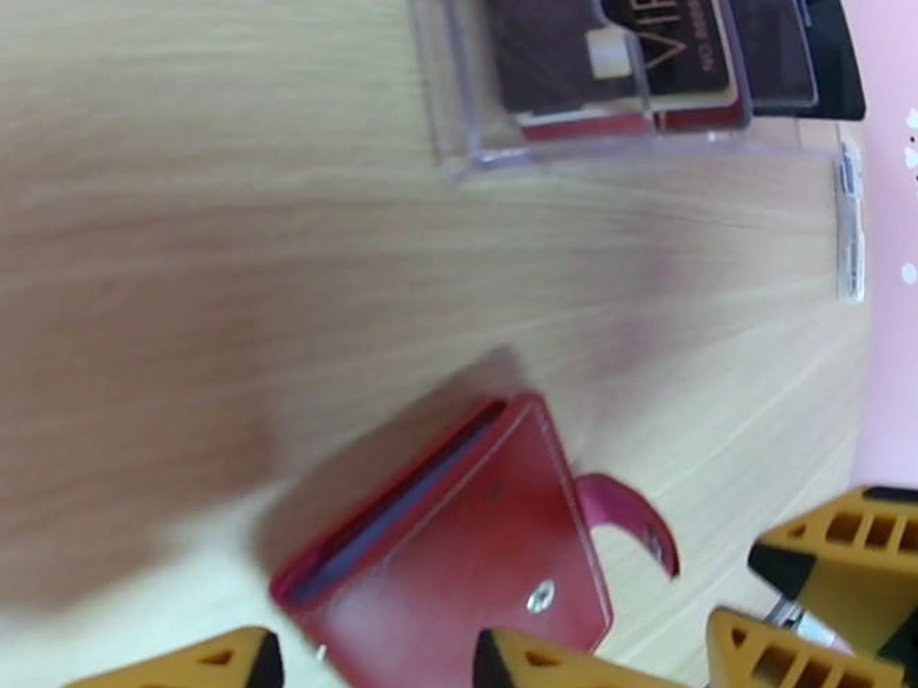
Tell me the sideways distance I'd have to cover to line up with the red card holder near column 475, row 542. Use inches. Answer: right 0.9in
